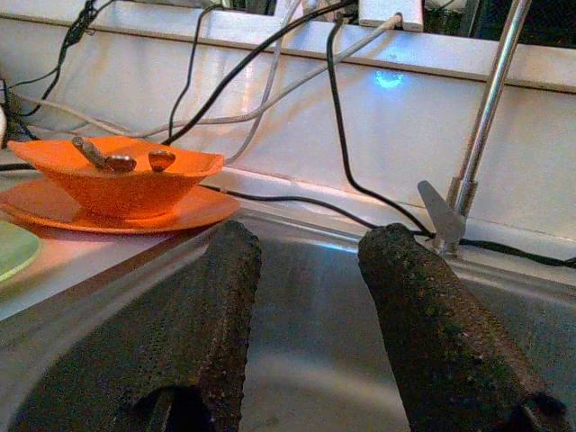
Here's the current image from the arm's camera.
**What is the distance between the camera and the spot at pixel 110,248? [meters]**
It's about 0.297 m away.

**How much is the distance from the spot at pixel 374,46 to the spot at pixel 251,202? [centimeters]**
Roughly 24.2 cm.

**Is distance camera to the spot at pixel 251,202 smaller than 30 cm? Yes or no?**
no

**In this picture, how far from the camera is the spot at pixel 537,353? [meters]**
Depth: 0.356 m.

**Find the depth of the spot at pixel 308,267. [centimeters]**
Its depth is about 40.4 cm.

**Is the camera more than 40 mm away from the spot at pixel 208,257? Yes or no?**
yes

